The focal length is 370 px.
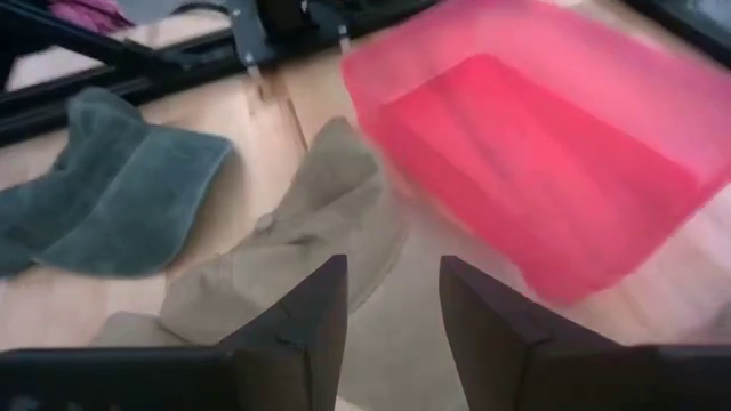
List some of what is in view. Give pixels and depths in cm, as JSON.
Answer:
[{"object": "tan hat", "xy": [286, 257], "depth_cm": 23.6}]

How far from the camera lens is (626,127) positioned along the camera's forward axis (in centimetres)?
30.8

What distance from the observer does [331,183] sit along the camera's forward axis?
26.5cm

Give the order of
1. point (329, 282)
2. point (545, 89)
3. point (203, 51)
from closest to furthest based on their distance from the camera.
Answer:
point (329, 282) < point (545, 89) < point (203, 51)

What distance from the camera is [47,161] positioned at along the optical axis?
0.37 meters

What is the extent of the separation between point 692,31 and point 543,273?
0.31m

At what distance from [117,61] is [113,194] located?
0.563 feet

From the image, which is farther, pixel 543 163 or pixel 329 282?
pixel 543 163

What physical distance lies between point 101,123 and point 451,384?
331mm

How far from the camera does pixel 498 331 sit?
71 millimetres

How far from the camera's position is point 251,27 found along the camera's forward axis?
415 millimetres

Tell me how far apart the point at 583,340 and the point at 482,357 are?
0.02 m

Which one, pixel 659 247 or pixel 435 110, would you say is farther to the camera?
pixel 435 110

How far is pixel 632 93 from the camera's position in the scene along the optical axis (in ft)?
1.05

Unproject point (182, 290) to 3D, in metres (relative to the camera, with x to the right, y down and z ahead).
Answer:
(-0.115, 0.052, 0.232)

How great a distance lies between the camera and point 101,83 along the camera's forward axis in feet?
1.33

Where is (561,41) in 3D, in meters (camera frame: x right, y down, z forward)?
(0.190, -0.160, 0.355)

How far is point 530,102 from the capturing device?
340 millimetres
